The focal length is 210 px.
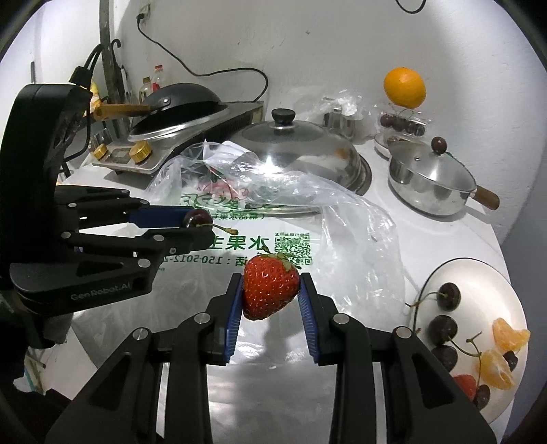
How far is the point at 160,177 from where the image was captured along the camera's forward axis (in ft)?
0.73

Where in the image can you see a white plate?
[479, 274]

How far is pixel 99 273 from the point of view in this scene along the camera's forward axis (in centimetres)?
7.0

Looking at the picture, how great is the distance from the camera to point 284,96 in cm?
55.7

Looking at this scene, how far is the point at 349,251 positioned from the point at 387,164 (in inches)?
12.24

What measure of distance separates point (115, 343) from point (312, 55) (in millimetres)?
708

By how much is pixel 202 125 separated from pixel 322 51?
0.39m

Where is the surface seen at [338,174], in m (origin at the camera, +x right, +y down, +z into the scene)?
(0.106, -0.076, 0.312)

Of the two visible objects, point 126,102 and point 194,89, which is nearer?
point 194,89

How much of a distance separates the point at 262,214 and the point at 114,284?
0.22 metres

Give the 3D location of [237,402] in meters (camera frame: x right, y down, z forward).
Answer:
(-0.025, 0.135, 0.114)

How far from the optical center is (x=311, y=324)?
0.08 m

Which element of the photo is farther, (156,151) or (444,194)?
(156,151)

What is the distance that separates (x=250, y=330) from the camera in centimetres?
16.4

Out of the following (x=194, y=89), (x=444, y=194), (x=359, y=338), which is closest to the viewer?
(x=359, y=338)

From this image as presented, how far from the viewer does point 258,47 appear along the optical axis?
1.563 feet

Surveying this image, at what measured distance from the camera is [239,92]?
60.3 centimetres

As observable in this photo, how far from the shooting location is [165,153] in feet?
0.97
